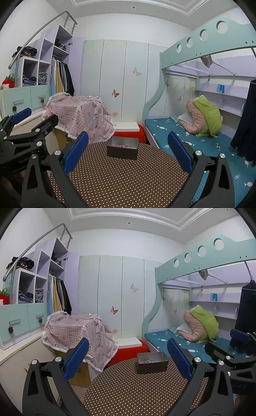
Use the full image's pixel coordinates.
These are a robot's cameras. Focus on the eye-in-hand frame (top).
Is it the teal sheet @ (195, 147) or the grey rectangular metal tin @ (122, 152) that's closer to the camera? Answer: The grey rectangular metal tin, it seems.
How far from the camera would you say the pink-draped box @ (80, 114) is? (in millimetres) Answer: Roughly 879 mm from the viewpoint.
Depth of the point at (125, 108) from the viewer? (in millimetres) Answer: 1704 mm.
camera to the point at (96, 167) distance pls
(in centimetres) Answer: It's 34.0 cm away.
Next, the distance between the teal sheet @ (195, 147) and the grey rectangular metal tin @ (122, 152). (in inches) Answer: roughly 36.5 in
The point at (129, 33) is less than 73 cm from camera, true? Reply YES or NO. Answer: NO
